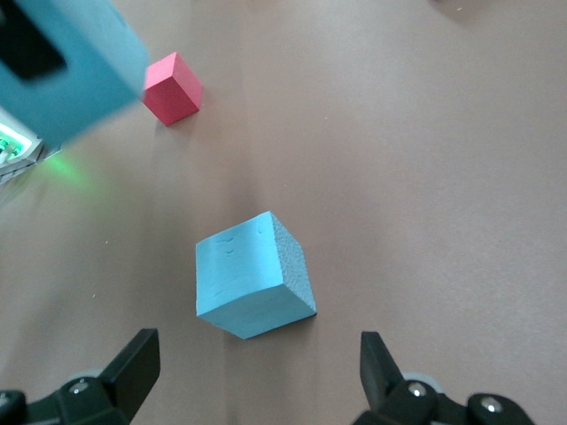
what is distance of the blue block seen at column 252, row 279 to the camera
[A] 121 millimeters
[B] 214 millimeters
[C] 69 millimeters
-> [B] 214 millimeters
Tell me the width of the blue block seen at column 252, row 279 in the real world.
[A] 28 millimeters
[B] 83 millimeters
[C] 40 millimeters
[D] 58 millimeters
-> [B] 83 millimeters
